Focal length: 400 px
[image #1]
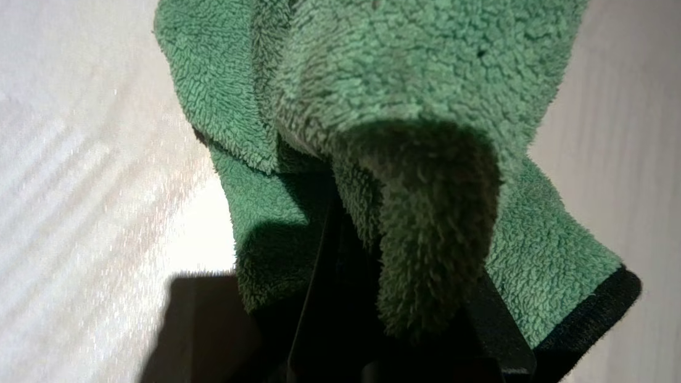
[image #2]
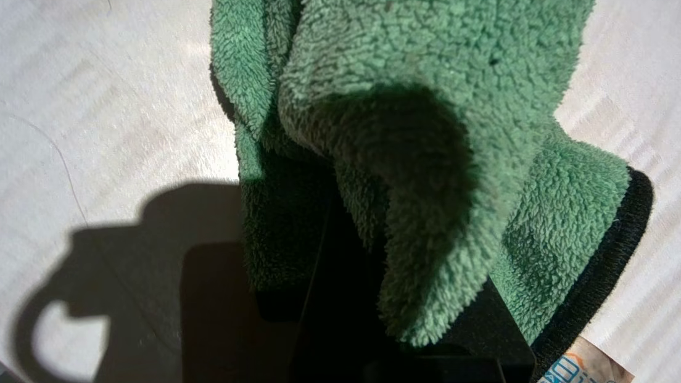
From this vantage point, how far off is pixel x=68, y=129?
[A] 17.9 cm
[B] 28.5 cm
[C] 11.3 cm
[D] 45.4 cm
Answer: C
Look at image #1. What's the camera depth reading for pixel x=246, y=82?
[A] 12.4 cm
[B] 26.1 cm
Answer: A
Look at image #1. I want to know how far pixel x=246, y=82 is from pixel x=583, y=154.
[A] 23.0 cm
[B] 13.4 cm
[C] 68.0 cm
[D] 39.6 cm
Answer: B
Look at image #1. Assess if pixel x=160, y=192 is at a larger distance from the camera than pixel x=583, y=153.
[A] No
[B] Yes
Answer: A
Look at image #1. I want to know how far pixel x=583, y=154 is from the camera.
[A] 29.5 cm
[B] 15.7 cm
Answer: B
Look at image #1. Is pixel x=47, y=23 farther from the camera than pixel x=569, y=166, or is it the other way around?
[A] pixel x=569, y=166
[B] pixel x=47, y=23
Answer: A
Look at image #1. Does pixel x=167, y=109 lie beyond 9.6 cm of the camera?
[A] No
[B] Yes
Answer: B
